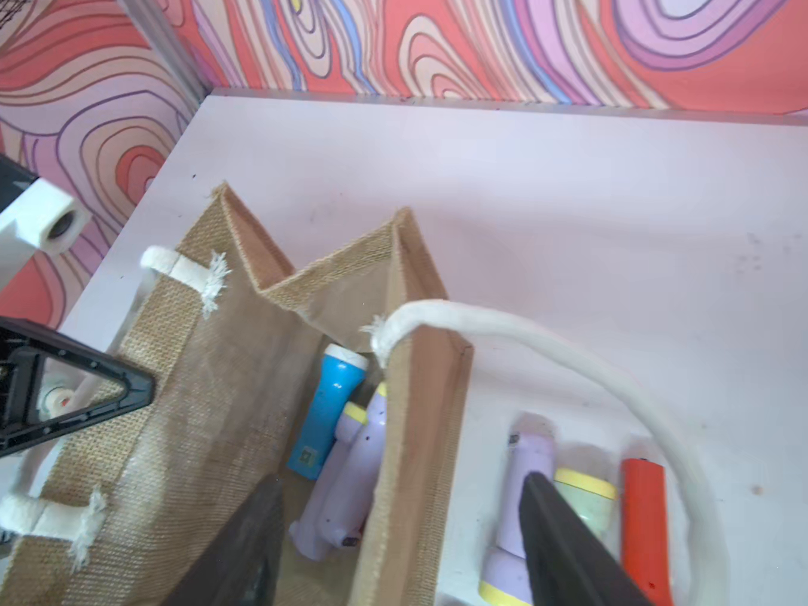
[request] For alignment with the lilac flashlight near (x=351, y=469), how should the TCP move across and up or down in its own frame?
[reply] left: 1.8 inches, then down: 8.0 inches
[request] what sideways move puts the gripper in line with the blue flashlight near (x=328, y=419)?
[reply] left: 2.9 inches
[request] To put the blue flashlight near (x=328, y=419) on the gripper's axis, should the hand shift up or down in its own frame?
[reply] down
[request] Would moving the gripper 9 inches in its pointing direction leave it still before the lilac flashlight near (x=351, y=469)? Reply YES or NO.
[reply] NO
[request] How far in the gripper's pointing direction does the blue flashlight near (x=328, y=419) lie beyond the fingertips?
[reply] 8.8 inches
